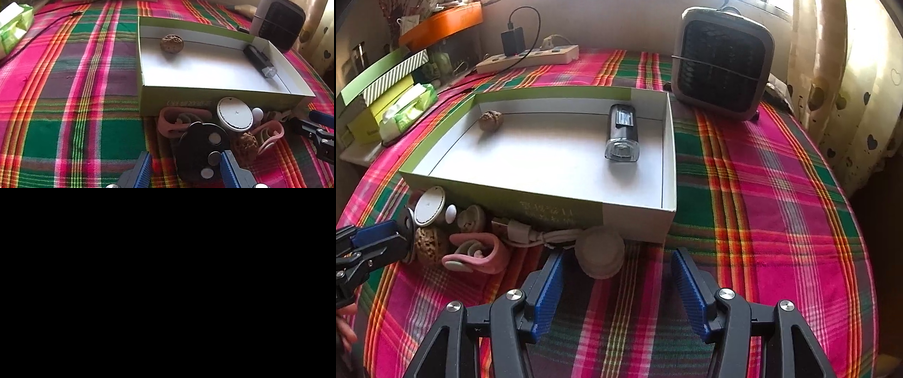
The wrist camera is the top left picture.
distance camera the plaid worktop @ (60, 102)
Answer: Looks like 5.2in.
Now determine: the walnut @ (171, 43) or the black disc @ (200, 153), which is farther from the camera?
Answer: The walnut, by depth.
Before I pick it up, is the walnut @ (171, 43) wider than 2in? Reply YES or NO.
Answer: NO.
